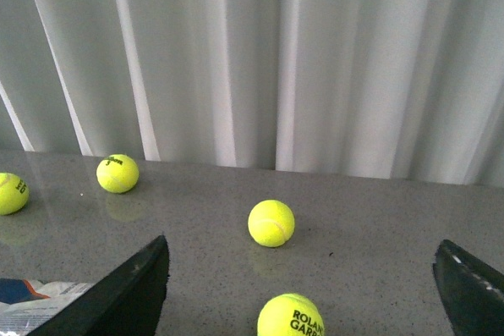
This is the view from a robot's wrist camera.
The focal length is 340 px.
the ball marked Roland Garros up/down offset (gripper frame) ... 21 cm down.
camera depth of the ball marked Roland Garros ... 31 cm.
